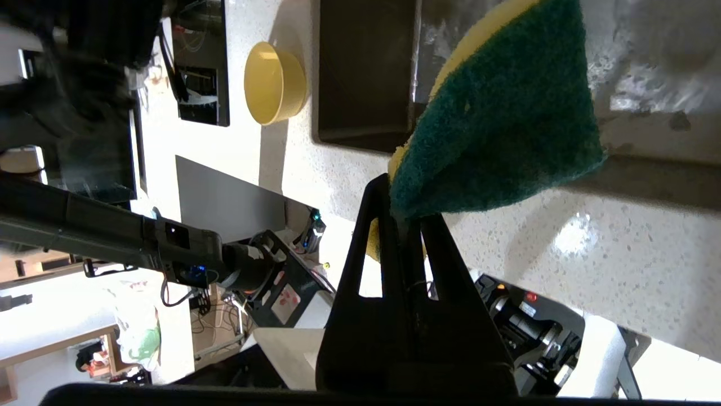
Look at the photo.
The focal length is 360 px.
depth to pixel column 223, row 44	730 mm
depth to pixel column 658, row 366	984 mm
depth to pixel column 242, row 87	701 mm
